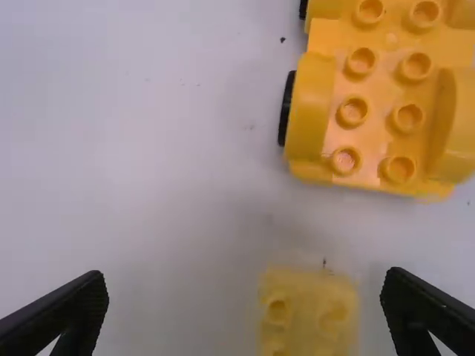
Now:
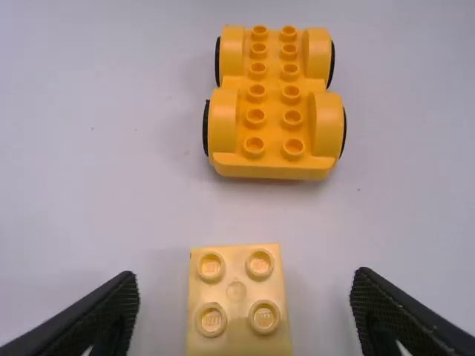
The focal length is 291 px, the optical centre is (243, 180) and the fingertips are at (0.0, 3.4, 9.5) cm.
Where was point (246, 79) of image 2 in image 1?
[348, 27]
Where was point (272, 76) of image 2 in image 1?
[390, 20]
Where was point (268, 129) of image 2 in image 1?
[368, 131]
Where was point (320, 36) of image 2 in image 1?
out of view
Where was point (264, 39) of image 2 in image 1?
out of view
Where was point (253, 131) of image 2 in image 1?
[348, 133]
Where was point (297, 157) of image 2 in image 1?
[403, 183]
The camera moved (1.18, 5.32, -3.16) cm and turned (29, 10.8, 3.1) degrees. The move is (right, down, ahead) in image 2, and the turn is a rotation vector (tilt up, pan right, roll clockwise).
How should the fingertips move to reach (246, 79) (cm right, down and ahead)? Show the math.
Same point in image 1: (348, 27)
Lens distortion: small
With the camera's turn undone = (348, 27) rotated by (-29, -10.8, -3.1) degrees = (277, 186)
Parallax in y = 186 - 79 = 107 px
Pixels from centre = 186 - 180 = 6 px
Depth = (focal length * move down - pixels from centre * move ahead) / parallax = (291 * 5.32 - 6 * (-3.16)) / 107 = (1548.12 - (-18.96)) / 107 = 1567.08 / 107 = 14.6 cm
Right of the camera = (x - centre x) * depth / focal length = (246 - 243) * 14.6 / 291 = 0.2 cm
Down from the camera = (y - centre y) * depth / focal length = (79 - 180) * 14.6 / 291 = -5.1 cm
From the fingertips = (right, down, depth) - fingertips = (0.2, -5.1, 14.6) - (0.0, 3.4, 9.5) = (0.2, -8.5, 5.1) cm
Between the fingers? no
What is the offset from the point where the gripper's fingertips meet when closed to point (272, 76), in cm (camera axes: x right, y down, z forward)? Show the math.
Same point in image 1: (390, 20)
Lens distortion: small
With the camera's turn undone = (390, 20) rotated by (-29, -10.8, -3.1) degrees = (309, 181)
Parallax in y = 181 - 76 = 105 px
Pixels from centre = 181 - 180 = 1 px
Depth = (focal length * move down - pixels from centre * move ahead) / parallax = (291 * 5.32 - 1 * (-3.16)) / 105 = (1548.12 - (-3.16)) / 105 = 1551.28 / 105 = 14.8 cm
Right of the camera = (x - centre x) * depth / focal length = (272 - 243) * 14.8 / 291 = 1.5 cm
Down from the camera = (y - centre y) * depth / focal length = (76 - 180) * 14.8 / 291 = -5.3 cm
From the fingertips = (right, down, depth) - fingertips = (1.5, -5.3, 14.8) - (0.0, 3.4, 9.5) = (1.5, -8.7, 5.3) cm
Between the fingers? no
